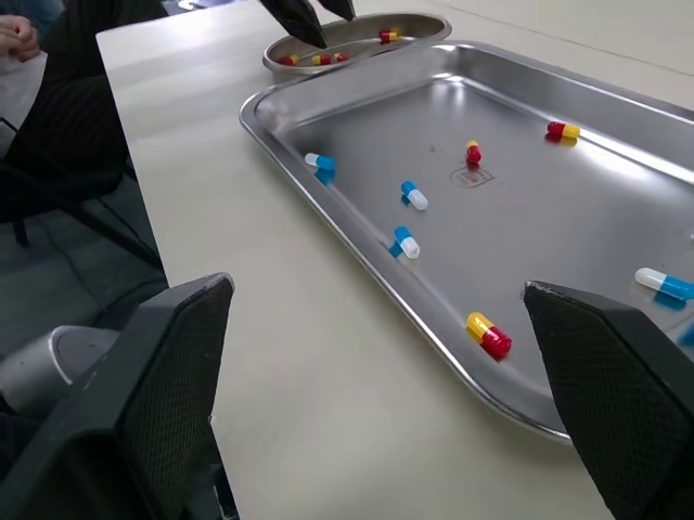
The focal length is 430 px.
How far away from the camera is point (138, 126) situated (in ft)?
1.165

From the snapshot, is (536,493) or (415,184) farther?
(415,184)

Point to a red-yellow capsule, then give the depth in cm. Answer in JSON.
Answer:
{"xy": [488, 333], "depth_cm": 16.1}

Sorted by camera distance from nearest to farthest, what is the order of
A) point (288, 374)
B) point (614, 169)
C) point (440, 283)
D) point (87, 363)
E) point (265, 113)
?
point (288, 374), point (440, 283), point (614, 169), point (265, 113), point (87, 363)

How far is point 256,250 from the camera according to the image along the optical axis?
0.223 meters

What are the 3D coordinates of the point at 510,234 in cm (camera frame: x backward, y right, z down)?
(-21.2, 8.1, -1.5)

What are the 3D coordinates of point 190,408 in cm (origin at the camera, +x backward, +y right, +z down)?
(-7.2, -2.7, 2.5)

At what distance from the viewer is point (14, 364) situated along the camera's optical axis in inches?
12.94

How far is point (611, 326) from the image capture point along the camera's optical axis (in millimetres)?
72

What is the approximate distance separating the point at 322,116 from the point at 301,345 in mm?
208

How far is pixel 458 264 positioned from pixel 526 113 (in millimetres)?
170

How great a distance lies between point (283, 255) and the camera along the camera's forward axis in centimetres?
21.9

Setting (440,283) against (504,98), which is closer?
(440,283)

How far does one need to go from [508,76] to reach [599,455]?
0.323 metres

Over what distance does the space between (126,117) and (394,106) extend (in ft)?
0.776

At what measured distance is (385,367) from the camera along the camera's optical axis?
165 millimetres

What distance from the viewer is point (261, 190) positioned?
265 millimetres

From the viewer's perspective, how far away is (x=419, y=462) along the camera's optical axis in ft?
0.455
